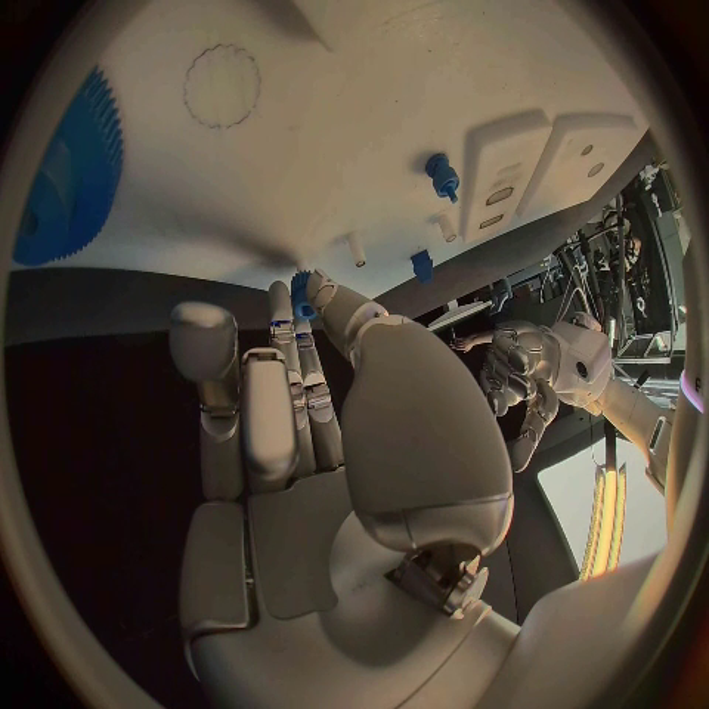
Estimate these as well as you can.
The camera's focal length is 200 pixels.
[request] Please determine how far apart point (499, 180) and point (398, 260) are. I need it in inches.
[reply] Approx. 4.3 inches
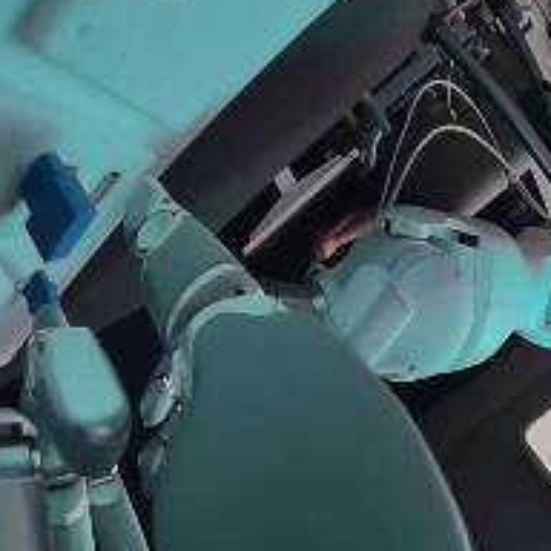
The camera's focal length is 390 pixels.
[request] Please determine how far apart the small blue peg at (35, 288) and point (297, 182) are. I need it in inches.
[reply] Approx. 56.8 inches
